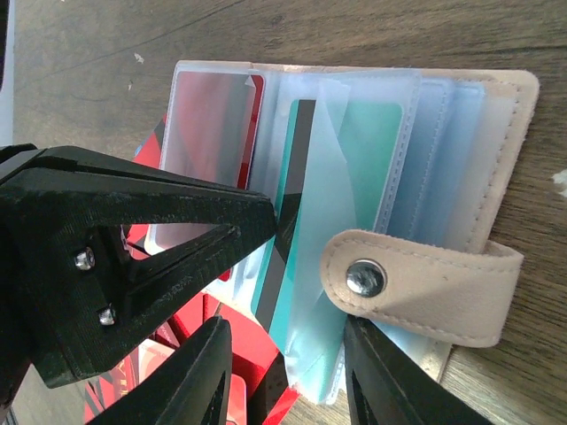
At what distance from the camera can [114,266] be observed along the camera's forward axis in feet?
0.395

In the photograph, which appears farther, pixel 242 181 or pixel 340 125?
pixel 242 181

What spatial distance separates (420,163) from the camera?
9.0 centimetres

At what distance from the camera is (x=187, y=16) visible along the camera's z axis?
0.599 ft

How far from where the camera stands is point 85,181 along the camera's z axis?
0.315ft

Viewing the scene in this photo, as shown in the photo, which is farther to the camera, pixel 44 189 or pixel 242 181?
pixel 242 181

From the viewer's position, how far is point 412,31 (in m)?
0.102

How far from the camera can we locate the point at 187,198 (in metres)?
0.109

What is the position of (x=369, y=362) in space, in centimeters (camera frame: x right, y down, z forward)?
(1.9, 3.2, 7.3)

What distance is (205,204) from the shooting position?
0.370ft

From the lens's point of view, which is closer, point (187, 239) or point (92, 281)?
point (92, 281)

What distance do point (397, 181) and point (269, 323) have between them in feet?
0.210

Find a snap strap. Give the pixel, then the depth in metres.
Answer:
(417,279), 0.078 metres

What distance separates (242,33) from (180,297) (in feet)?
0.380

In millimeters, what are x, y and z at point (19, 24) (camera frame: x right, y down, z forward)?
(-344, -247, 449)

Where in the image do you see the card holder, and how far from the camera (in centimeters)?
[496,159], 8.1 centimeters

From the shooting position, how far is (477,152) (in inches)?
3.27

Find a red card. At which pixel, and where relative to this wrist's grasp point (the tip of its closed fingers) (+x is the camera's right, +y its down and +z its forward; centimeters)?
[213,124], offset (-3.2, -7.4, 6.0)
